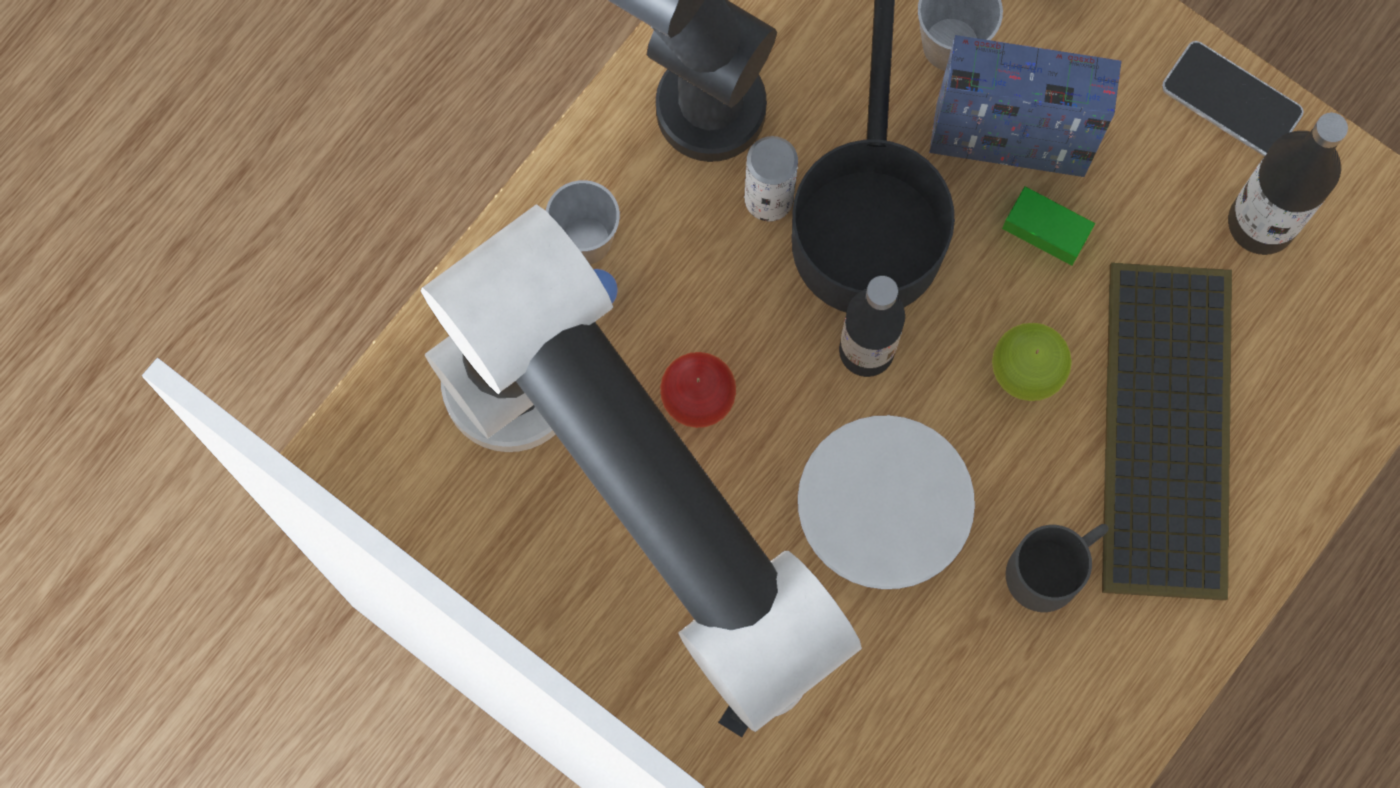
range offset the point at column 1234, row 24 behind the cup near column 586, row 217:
3.2 ft
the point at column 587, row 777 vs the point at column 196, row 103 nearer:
The point at column 587, row 777
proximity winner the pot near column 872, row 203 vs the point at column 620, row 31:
The pot near column 872, row 203
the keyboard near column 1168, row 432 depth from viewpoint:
8.5 ft
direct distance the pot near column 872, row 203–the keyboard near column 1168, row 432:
1.3 ft
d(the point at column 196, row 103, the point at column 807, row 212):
4.3 ft
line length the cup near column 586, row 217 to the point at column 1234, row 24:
4.5 ft
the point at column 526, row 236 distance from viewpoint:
6.6 ft
